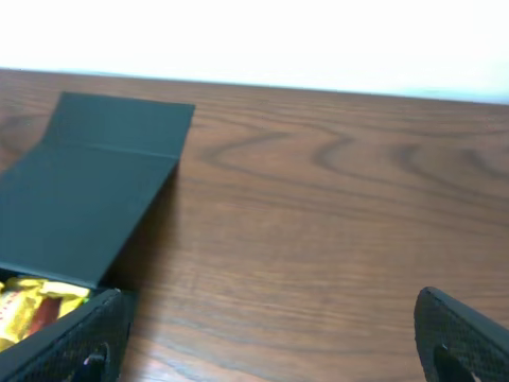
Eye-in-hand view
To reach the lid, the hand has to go left.
